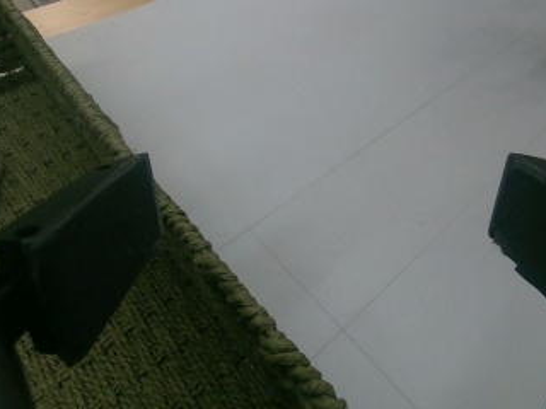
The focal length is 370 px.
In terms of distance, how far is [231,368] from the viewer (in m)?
0.205

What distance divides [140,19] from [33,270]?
1.350ft

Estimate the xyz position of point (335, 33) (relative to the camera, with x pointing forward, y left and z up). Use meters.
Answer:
(0.395, -0.068, 0.185)

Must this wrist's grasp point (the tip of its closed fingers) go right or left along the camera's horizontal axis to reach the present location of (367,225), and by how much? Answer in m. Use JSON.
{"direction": "right", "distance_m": 0.056}

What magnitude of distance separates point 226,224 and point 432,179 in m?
0.165

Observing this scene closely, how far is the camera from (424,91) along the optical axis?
0.347 meters

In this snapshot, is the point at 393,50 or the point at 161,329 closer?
the point at 161,329

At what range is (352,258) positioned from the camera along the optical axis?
0.246 meters

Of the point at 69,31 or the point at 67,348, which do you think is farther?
the point at 69,31

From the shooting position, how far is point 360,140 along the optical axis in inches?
12.11

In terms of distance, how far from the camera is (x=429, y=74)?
14.27 inches

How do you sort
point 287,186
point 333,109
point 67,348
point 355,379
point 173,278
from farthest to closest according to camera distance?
1. point 333,109
2. point 287,186
3. point 173,278
4. point 355,379
5. point 67,348

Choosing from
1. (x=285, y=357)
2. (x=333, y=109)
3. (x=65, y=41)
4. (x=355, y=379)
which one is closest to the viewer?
(x=285, y=357)

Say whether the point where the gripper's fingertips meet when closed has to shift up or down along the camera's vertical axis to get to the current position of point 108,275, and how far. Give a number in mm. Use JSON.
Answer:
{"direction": "down", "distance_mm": 18}

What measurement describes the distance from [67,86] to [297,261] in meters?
0.159

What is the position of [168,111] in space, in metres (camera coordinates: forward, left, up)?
(0.323, 0.089, 0.079)

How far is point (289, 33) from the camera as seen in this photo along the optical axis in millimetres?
392

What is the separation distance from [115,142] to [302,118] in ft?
0.665

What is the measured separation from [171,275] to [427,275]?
16.6cm

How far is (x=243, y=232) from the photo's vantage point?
256 millimetres

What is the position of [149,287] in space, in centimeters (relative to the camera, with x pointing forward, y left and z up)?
(23.0, 7.5, -5.0)

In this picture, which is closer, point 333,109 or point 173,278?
point 173,278

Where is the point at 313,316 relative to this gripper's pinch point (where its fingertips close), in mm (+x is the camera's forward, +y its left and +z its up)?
(117, -12, -73)

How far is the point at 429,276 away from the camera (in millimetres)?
240

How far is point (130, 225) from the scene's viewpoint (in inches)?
3.18

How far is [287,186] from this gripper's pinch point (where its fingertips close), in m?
0.172

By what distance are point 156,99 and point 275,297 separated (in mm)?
208
